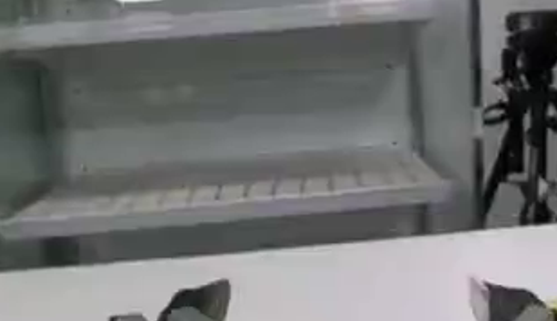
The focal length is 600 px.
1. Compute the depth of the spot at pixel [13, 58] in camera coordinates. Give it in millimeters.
I'd say 1360 mm.
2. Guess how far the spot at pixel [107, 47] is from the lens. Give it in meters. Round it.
1.49 m, roughly.
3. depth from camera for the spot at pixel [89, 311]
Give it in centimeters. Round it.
The camera is 61 cm from the spot at pixel [89, 311].
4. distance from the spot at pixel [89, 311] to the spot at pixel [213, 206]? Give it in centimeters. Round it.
Close to 57 cm.
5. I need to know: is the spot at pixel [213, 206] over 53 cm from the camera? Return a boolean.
true
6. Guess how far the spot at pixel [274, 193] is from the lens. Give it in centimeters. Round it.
I'd estimate 121 cm.
